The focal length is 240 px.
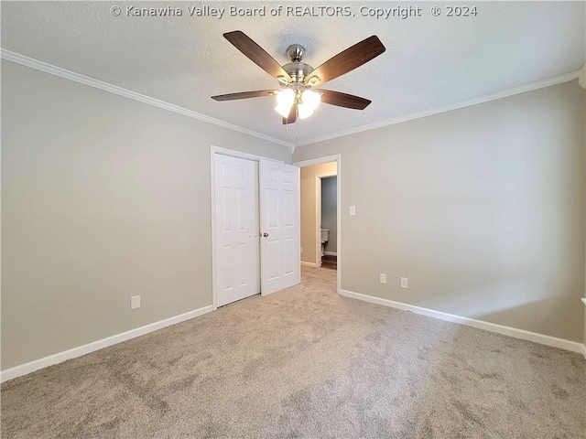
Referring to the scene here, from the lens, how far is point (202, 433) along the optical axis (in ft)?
4.25

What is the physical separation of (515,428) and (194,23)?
9.65 ft

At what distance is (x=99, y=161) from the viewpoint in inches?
83.0

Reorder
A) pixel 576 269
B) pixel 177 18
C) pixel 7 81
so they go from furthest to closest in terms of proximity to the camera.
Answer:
pixel 576 269, pixel 7 81, pixel 177 18

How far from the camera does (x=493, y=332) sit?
2355mm

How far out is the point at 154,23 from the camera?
145 cm

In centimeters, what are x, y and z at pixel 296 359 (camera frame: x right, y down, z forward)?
(3, 113, 195)

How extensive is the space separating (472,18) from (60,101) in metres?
2.96

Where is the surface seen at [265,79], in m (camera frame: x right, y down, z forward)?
(-0.22, -1.17, 2.01)

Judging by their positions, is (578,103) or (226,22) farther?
(578,103)

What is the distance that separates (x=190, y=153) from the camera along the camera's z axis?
275 centimetres

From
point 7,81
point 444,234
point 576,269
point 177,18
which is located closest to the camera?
point 177,18

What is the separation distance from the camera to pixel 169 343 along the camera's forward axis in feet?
7.23

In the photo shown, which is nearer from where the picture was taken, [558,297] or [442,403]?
[442,403]

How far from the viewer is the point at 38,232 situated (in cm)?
184

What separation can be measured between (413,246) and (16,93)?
12.5ft

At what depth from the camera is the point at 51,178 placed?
6.20ft

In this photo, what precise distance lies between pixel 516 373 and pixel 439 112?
8.09 feet

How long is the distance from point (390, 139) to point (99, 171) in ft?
10.2

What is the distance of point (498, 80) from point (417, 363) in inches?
97.0

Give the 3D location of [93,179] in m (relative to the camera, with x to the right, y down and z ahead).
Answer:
(-1.72, -0.34, 2.08)

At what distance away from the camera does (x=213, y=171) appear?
2961 millimetres
